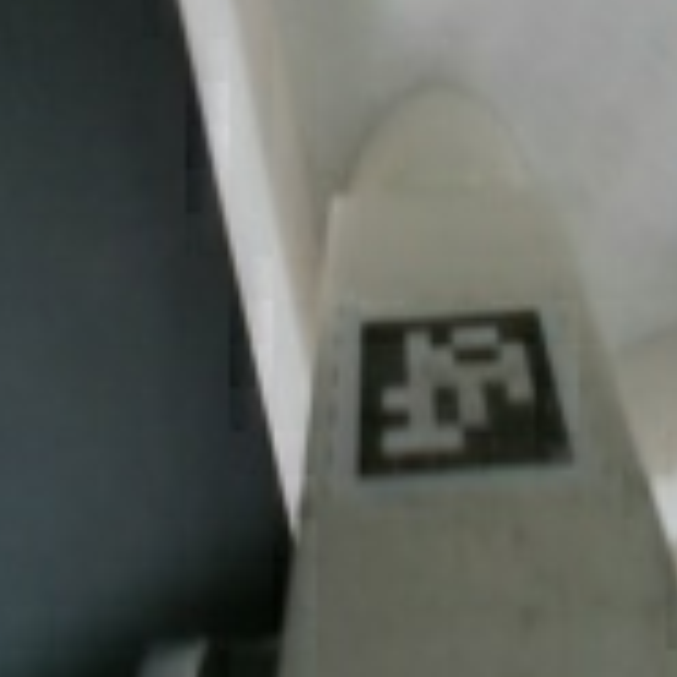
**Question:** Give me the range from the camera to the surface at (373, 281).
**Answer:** 9.4 cm

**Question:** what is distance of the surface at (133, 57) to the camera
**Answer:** 14.1 cm

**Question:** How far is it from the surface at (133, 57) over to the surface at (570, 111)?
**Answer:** 7.1 cm

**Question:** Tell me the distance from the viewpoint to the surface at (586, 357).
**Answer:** 8.3 cm

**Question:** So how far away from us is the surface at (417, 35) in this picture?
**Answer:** 13.6 cm

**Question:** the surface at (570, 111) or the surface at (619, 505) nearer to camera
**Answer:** the surface at (619, 505)

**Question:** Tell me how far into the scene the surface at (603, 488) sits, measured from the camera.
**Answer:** 7.2 cm

